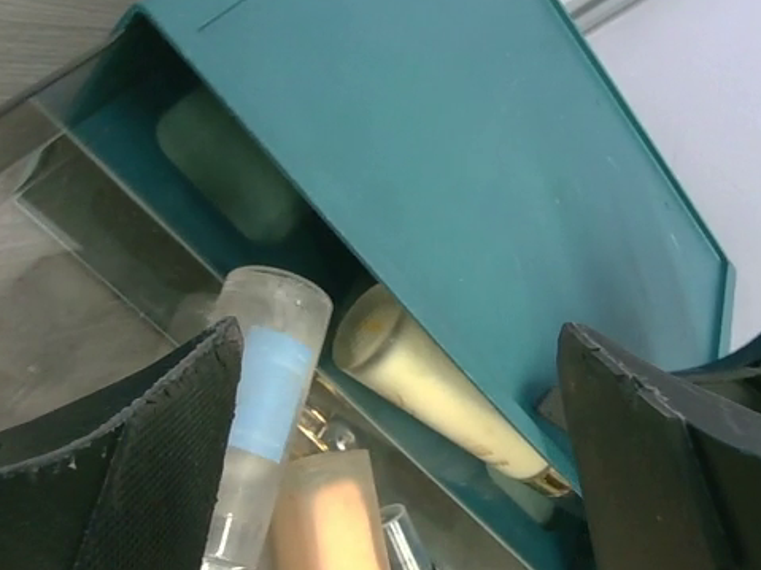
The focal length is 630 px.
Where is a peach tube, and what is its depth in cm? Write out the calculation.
Location: (329, 543)
Endpoints: (272, 560), (383, 540)
Size in the image = √((383 - 272)² + (560 - 540)²) = 113 px
Real size ≈ 3.9 cm
Distance from the camera = focal length · real size / size in the image = 630 · 3.9 / 113 = 21.7 cm
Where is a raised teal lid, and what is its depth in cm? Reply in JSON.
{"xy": [434, 143], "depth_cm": 24.9}
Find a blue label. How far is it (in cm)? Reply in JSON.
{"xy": [269, 385], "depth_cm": 19.5}
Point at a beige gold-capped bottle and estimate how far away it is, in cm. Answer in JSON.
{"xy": [444, 397], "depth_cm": 25.7}
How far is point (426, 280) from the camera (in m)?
0.226
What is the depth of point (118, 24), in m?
0.171
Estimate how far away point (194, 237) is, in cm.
24.3
